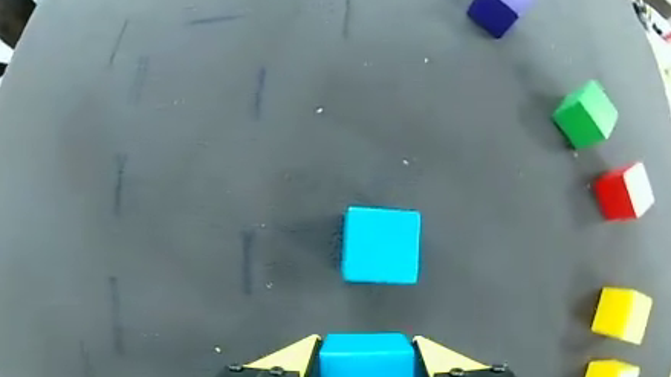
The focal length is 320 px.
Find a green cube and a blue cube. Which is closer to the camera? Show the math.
Green cube: pixel (584, 116), depth ≈ 15.7 cm
Blue cube: pixel (379, 254), depth ≈ 12.9 cm
Compare the depths: 12.9 < 15.7
Closer: blue cube
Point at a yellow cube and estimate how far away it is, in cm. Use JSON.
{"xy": [621, 318], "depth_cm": 14.8}
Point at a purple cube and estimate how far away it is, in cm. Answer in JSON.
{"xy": [499, 5], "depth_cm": 15.6}
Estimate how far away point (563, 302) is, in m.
0.171
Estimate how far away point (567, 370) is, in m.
0.168
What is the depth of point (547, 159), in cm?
17.8
